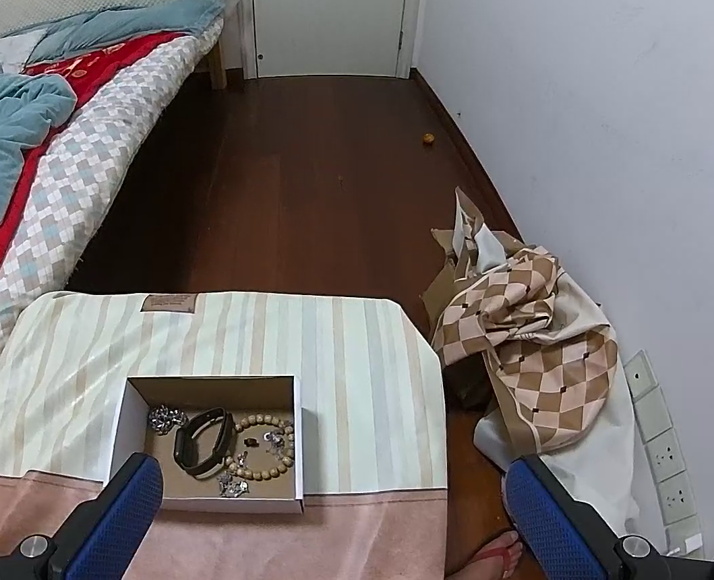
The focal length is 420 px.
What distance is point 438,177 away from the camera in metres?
1.53

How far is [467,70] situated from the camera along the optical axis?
1.48m

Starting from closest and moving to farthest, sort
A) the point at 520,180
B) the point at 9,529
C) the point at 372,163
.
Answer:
1. the point at 9,529
2. the point at 520,180
3. the point at 372,163

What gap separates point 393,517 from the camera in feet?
1.18

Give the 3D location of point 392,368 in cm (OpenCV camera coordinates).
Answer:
(4.0, 8.8, 46.2)

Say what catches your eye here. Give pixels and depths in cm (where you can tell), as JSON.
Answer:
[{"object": "wooden bead bracelet", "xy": [277, 439]}, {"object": "red flip-flop", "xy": [505, 556], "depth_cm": 63.8}, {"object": "black band", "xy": [200, 442]}]

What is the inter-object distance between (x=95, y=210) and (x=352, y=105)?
150.8 centimetres

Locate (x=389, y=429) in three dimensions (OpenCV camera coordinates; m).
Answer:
(0.035, 0.146, 0.420)

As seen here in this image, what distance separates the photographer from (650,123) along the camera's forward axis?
0.62m

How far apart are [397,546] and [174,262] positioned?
1.05 metres

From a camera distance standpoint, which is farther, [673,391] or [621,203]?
[621,203]

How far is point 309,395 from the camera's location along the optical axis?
440mm

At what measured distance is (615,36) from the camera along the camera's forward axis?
0.65 metres

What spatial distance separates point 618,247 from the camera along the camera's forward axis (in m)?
0.77

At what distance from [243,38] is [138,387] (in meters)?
2.14

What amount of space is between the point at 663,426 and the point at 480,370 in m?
0.40

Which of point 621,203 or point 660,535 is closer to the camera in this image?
point 660,535

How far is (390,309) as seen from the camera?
1.704 feet
